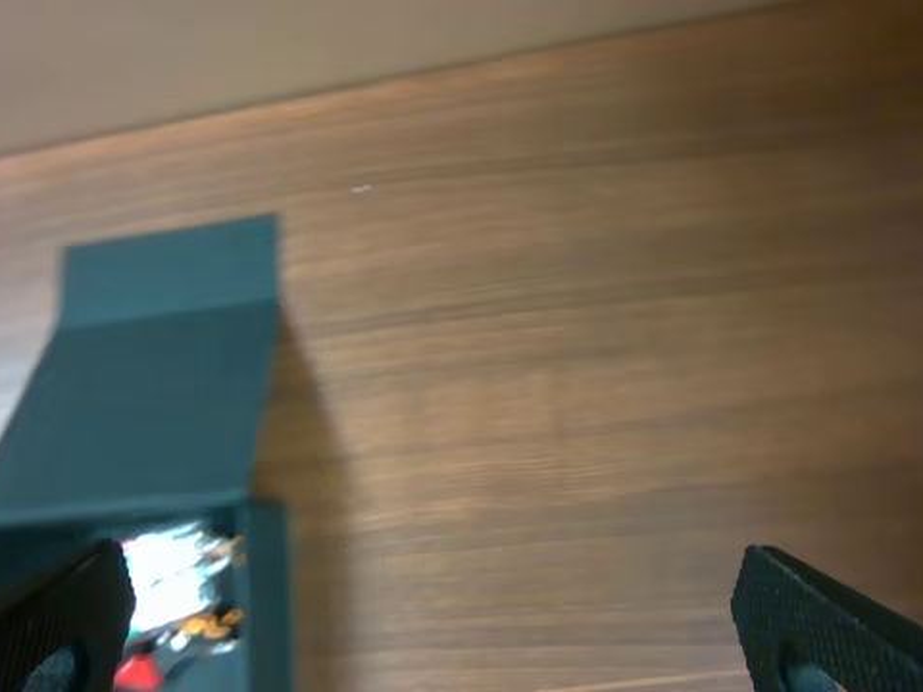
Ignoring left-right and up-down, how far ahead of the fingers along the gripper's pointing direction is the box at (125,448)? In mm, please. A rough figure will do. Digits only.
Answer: 289
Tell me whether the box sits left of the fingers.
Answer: yes
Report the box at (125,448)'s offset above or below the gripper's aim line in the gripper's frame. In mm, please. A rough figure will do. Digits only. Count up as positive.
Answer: -174
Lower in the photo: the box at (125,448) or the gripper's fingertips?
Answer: the gripper's fingertips
